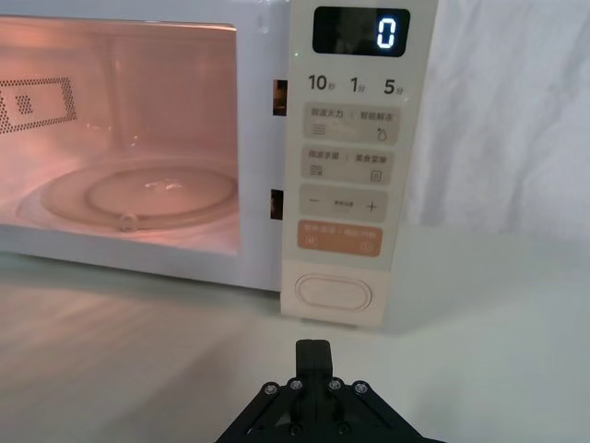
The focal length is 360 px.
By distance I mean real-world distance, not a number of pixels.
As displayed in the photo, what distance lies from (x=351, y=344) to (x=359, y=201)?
0.388ft

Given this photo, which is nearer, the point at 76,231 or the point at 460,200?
the point at 76,231

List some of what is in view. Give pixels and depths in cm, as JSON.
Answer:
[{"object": "large cream pill-shaped button", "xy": [334, 293], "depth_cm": 27.5}, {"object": "wide orange key", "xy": [340, 240], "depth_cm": 25.6}]

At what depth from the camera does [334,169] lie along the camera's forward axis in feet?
0.773

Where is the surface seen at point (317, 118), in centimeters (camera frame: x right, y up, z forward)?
(1.4, 6.5, 22.5)

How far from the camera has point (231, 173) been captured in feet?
1.632

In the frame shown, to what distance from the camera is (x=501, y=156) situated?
519 mm

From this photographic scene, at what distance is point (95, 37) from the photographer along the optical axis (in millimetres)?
495

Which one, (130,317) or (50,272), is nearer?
(130,317)

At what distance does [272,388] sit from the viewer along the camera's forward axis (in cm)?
13.8

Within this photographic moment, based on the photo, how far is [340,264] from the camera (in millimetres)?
264

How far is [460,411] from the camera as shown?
0.774 feet

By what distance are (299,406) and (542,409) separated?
20.4 cm

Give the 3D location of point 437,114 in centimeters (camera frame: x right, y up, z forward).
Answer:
(20.3, 15.4, 51.1)

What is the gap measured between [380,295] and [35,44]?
0.480m

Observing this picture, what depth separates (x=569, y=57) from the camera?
17.96 inches

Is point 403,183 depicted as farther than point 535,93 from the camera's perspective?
No

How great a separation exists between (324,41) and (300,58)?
0.054ft
